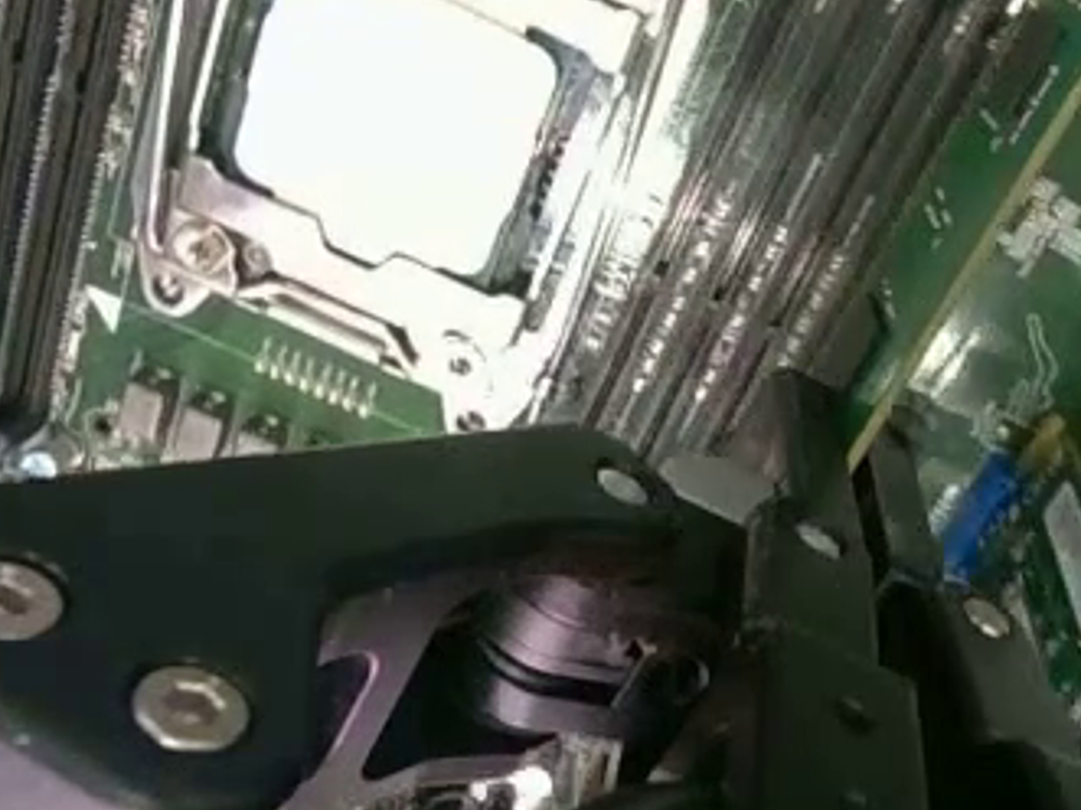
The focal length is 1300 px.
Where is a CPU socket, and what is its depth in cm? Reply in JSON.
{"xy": [426, 37], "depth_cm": 19.2}
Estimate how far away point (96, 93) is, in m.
0.20
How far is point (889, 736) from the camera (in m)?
0.09
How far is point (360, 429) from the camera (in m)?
0.23
